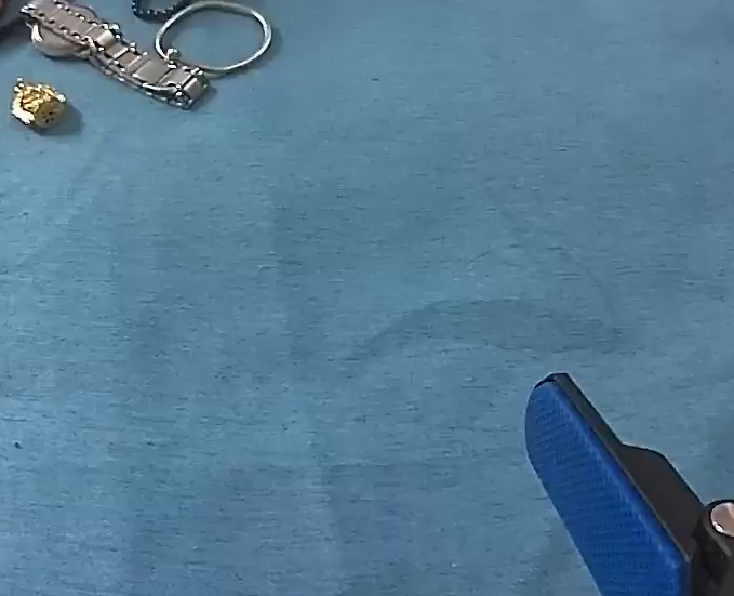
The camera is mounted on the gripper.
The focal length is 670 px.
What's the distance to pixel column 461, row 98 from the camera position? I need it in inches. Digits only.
10.0
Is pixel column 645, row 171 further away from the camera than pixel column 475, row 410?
Yes.
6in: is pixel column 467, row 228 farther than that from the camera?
Yes.
